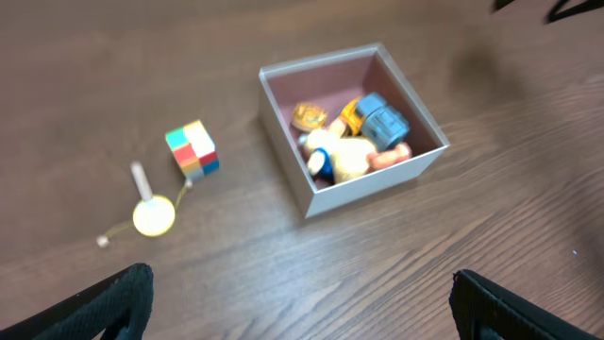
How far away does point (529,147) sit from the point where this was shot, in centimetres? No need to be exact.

About 53 centimetres.

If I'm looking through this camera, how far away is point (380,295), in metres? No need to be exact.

About 0.39 metres.

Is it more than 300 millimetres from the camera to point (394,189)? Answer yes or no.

Yes.

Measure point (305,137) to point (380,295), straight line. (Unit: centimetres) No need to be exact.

About 23 centimetres.

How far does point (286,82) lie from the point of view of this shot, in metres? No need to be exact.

About 0.45 metres.

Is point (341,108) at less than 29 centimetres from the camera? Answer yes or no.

No.

